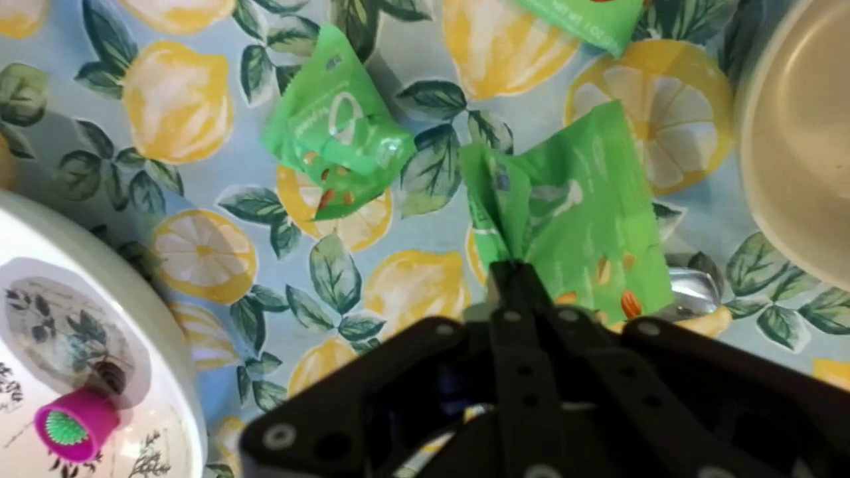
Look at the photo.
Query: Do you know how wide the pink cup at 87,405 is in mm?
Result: 53 mm.
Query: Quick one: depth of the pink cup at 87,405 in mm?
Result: 398 mm.
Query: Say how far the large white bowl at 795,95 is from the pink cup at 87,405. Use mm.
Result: 516 mm.
